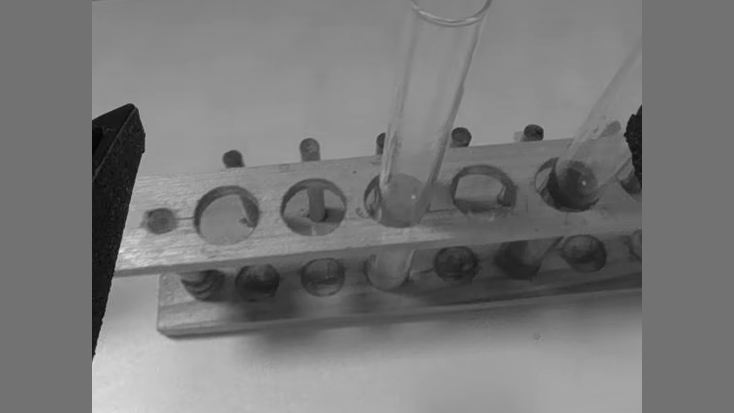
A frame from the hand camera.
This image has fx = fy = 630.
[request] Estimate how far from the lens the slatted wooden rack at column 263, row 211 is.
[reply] 218 millimetres
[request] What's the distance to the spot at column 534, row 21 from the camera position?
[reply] 376 millimetres
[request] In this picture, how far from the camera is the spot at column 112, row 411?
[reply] 275 millimetres
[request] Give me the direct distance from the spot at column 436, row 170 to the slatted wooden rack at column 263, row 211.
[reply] 64 millimetres
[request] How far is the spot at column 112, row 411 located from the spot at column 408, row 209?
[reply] 166 millimetres
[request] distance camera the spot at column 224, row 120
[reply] 342 millimetres
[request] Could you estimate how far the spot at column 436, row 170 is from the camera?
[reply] 190 millimetres
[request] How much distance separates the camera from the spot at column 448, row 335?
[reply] 293 millimetres
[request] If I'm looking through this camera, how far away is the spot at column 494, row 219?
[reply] 221 millimetres
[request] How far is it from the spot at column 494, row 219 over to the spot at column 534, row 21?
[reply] 202 millimetres
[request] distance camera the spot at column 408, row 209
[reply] 208 millimetres
